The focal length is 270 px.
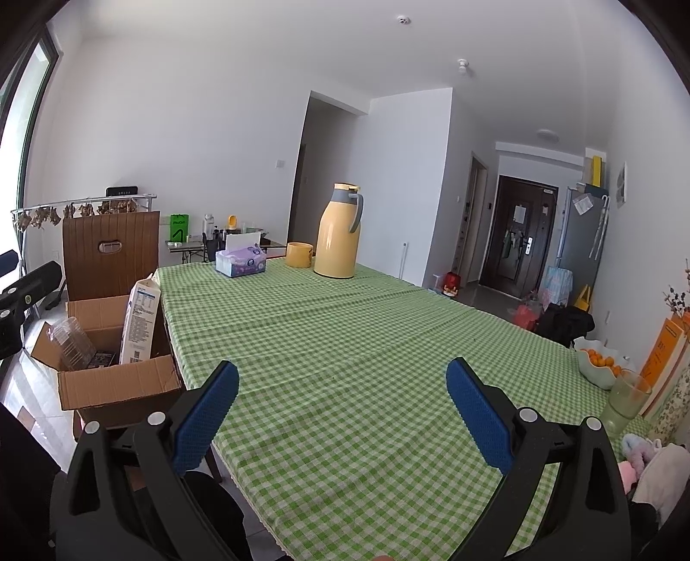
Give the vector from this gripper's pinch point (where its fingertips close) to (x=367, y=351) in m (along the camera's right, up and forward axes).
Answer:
(0.040, -0.081, 0.338)

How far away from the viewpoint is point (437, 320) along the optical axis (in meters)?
0.654

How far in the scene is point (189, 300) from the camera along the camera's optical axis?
0.537m

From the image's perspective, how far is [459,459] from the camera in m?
0.241

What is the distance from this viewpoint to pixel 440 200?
2.905 m

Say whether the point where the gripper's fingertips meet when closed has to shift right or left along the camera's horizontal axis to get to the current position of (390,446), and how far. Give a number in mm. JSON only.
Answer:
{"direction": "right", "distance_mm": 51}

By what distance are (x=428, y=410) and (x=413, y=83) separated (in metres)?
3.630

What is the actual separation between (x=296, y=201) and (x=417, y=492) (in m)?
4.916

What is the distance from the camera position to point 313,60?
92.02 inches

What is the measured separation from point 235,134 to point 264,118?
1.341 feet

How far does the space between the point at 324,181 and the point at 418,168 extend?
1751 millimetres

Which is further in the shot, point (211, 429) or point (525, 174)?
point (525, 174)

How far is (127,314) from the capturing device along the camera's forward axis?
0.468 meters

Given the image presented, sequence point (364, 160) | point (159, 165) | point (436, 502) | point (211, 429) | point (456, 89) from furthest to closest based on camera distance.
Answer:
point (364, 160), point (456, 89), point (159, 165), point (436, 502), point (211, 429)

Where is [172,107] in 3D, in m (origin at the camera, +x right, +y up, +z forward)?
(-1.683, 1.749, 1.759)

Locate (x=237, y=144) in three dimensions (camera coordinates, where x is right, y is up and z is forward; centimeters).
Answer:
(-114.8, 151.8, 242.3)

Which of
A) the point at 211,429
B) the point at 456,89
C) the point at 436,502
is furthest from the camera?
the point at 456,89

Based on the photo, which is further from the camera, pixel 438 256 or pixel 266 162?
pixel 438 256

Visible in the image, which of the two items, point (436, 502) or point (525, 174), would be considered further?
point (525, 174)

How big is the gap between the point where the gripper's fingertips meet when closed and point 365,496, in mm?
178

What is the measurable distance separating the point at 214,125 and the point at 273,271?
235.7 cm

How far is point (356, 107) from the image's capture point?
3.278 metres

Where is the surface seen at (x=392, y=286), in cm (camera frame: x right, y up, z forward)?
(16.2, -0.3, 89.0)

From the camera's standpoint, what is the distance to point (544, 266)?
12.597ft

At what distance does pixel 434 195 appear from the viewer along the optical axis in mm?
2910

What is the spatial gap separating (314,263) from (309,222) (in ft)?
12.073

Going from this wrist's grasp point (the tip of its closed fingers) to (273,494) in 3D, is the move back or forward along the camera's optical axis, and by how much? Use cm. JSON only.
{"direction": "forward", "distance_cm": 5.3}
